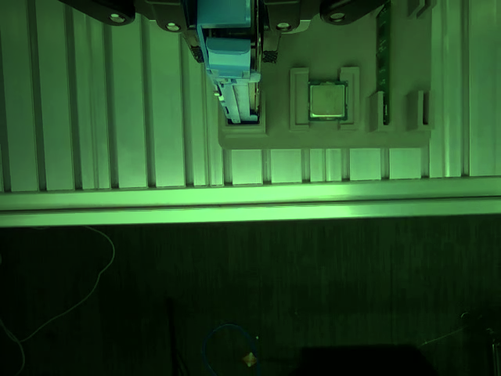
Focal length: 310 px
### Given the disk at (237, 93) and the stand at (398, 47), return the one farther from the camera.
stand

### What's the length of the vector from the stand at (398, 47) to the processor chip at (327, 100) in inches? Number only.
3

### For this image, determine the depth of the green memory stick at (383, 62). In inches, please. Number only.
11

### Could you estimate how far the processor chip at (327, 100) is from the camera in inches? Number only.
11

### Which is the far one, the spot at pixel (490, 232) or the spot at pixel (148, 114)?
spot at pixel (490, 232)

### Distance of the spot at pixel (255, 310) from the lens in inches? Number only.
45

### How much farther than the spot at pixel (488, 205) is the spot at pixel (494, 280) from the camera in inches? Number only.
32

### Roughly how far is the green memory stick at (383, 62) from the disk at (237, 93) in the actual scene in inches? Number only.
7

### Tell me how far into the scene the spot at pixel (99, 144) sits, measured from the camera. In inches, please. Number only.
13

